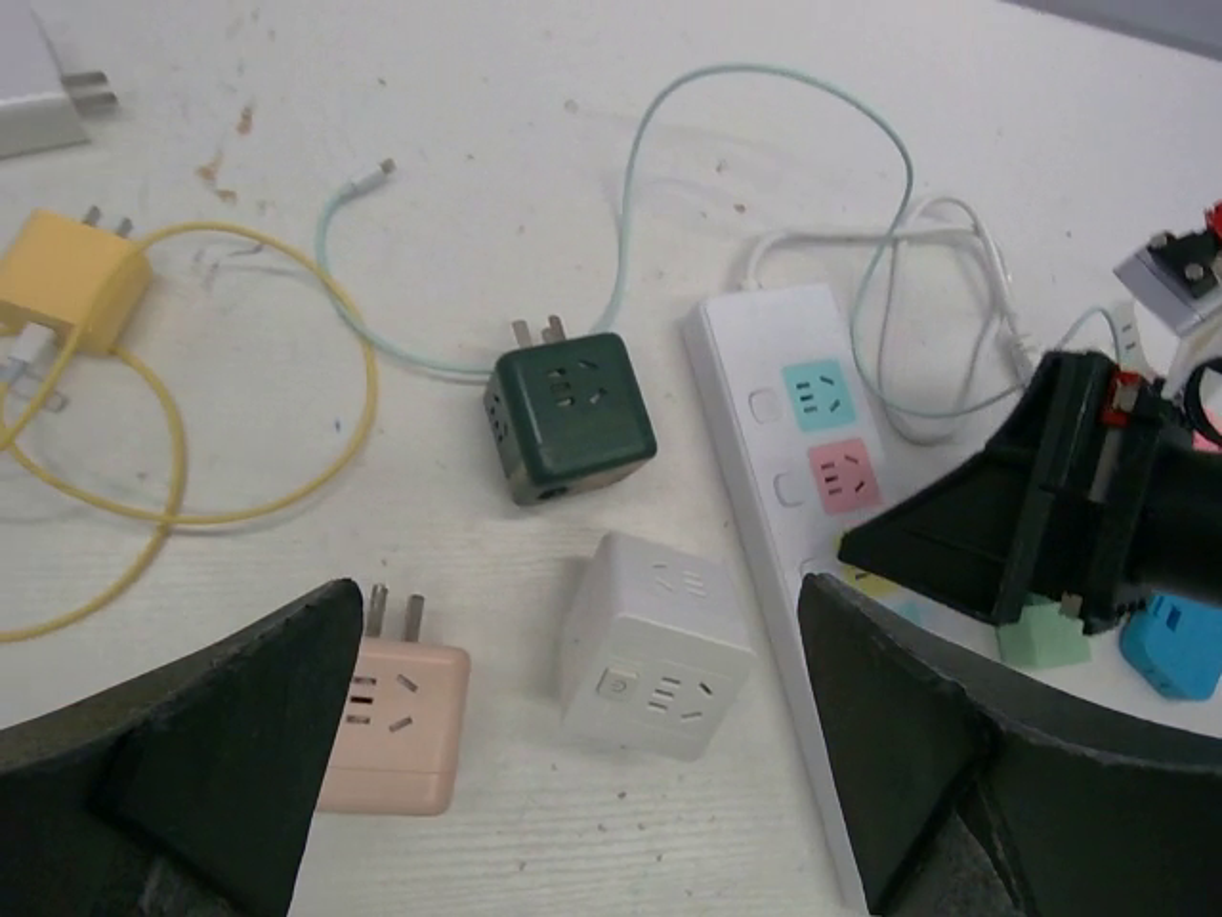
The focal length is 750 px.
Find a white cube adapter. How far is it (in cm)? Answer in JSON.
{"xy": [650, 650], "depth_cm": 26.7}
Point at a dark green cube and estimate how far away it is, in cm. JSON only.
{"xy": [571, 417], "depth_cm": 29.8}
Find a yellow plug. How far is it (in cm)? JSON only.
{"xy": [69, 277], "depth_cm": 28.1}
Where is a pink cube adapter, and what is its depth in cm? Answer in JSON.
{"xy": [394, 725], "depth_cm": 25.0}
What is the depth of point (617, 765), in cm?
32.7
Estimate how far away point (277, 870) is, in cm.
10.9
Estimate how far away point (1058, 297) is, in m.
0.479
